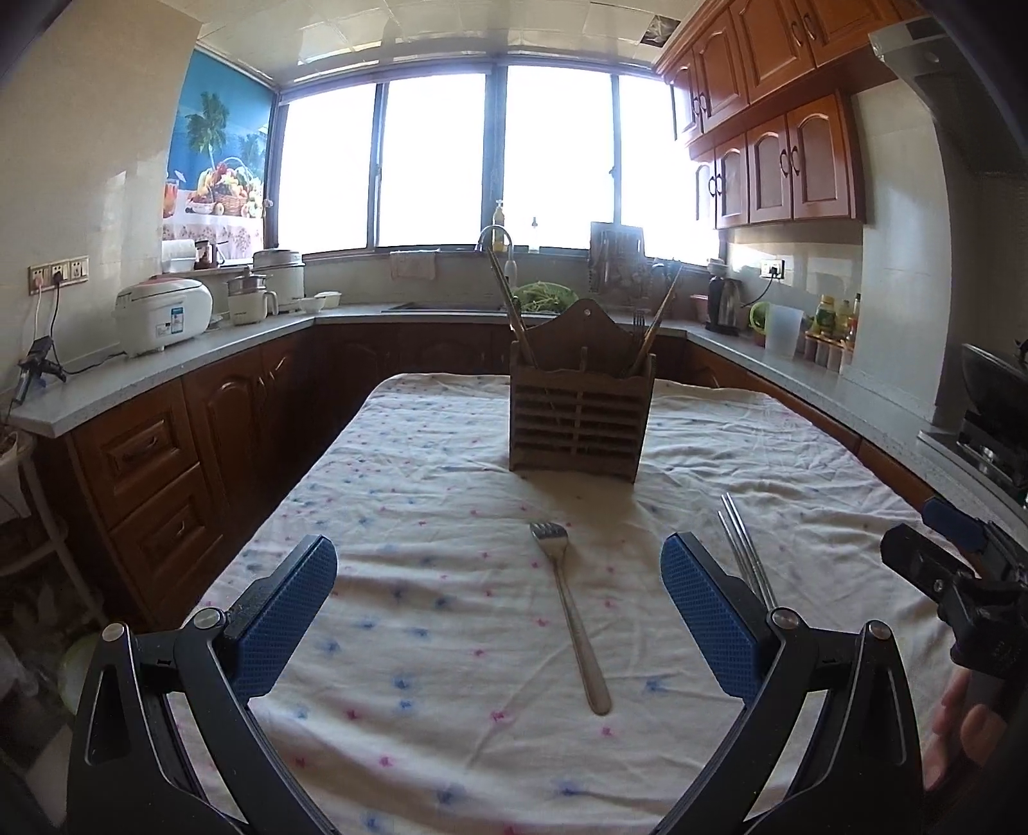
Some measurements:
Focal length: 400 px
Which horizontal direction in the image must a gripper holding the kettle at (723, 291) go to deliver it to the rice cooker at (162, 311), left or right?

Left

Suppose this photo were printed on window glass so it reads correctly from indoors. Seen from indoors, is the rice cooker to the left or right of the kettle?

Left

